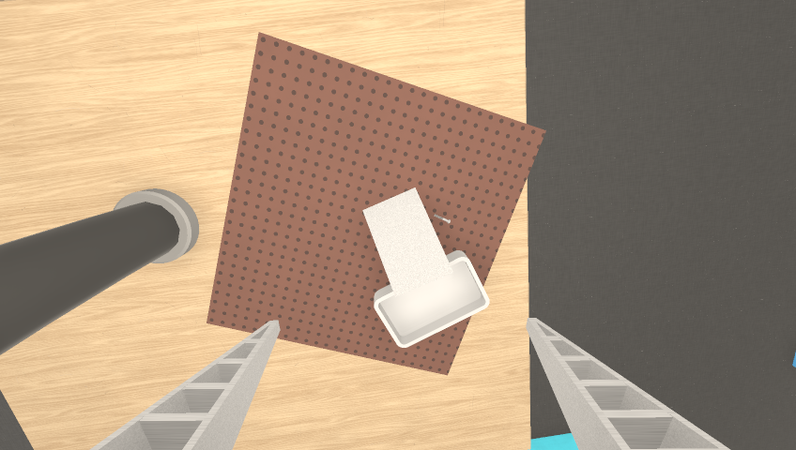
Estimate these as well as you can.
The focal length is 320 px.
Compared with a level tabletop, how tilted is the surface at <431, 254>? approximately 34 degrees
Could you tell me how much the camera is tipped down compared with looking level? approximately 74 degrees
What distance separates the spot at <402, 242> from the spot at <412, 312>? approximately 118 millimeters
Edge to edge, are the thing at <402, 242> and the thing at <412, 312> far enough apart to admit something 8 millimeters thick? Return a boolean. false
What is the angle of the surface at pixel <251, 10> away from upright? approximately 90 degrees
